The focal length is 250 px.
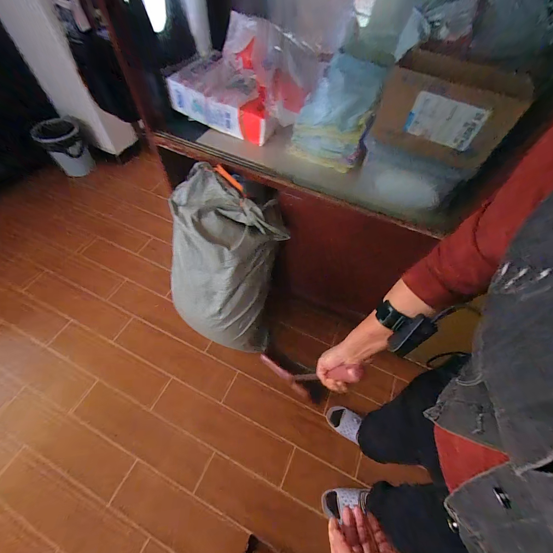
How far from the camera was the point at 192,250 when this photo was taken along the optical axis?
33.22 inches

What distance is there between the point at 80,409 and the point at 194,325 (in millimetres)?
588

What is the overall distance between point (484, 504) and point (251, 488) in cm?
91.6

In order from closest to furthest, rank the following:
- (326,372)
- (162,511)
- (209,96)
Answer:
(326,372) < (209,96) < (162,511)

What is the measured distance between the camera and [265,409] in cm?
108.8

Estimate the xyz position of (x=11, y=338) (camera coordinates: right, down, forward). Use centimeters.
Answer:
(-121.3, 28.3, 116.5)

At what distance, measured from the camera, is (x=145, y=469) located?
3.116 feet

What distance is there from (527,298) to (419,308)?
0.698 ft

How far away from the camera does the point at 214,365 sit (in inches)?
48.67

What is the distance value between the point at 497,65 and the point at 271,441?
1.290 meters

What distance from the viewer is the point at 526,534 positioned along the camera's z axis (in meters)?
0.230

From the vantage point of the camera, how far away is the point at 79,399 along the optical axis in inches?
41.41

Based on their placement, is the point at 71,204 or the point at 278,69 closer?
the point at 278,69

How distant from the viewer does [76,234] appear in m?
1.495

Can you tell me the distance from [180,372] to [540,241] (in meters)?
1.254

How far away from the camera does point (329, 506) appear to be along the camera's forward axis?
2.986 feet

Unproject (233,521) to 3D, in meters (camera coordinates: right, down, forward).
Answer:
(-0.150, 0.855, 0.886)

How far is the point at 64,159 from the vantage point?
177.4 centimetres

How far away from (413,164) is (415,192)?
7.0 cm

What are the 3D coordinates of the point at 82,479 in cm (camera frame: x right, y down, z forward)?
(-69.8, 73.1, 91.3)

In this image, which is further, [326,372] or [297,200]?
[297,200]

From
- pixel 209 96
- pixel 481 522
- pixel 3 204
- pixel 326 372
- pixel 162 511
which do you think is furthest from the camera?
pixel 3 204

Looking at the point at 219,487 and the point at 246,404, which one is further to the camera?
the point at 246,404
